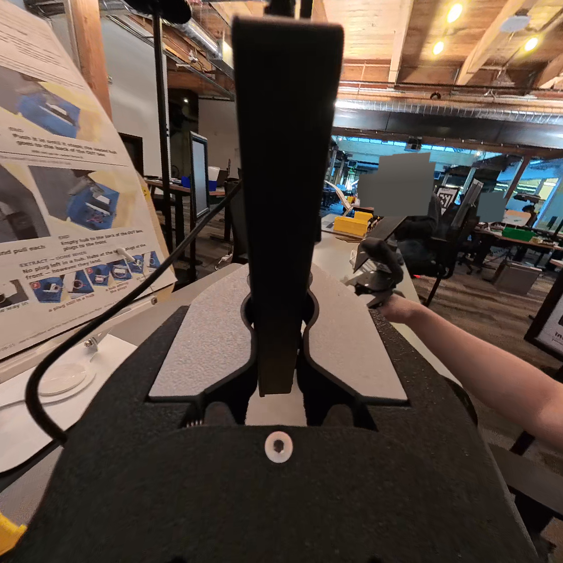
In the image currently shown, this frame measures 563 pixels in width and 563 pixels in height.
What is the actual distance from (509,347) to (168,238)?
10.120 feet

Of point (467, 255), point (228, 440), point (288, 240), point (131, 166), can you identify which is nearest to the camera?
point (228, 440)

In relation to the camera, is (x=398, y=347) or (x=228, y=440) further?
(x=398, y=347)

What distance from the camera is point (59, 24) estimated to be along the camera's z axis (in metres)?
3.025

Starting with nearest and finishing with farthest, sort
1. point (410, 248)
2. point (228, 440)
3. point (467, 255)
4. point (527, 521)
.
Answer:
point (228, 440), point (527, 521), point (410, 248), point (467, 255)

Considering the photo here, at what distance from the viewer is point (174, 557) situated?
3.6 cm

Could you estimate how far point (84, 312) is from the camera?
302mm

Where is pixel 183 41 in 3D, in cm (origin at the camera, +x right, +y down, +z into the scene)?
(-179.5, -440.5, 433.5)

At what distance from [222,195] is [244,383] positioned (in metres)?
2.823

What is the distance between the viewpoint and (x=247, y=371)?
0.070 m

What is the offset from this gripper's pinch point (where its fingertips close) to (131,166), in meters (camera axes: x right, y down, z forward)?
(-0.240, -0.176, 0.235)

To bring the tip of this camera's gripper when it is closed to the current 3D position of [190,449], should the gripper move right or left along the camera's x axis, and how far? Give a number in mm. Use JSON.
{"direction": "left", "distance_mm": 18}

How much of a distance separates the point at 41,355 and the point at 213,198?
8.170ft

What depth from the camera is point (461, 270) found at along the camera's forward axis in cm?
407.1

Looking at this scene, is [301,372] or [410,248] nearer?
[301,372]

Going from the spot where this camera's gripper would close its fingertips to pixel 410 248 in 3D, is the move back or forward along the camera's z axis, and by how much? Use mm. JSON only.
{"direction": "forward", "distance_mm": 1886}

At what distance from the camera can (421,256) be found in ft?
6.699

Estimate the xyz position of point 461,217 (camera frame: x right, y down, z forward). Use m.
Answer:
(1.248, -0.441, 1.633)

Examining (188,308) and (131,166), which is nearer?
(188,308)

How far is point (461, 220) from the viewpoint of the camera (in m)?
1.644

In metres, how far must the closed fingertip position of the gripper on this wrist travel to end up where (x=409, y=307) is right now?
0.415

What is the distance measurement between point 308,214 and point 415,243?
7.508 ft

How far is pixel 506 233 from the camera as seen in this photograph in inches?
137.56

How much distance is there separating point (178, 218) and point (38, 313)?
100.17 inches

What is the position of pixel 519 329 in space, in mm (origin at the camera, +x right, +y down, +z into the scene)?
(2420, 490, 2399)

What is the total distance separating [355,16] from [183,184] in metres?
3.996

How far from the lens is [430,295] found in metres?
1.895
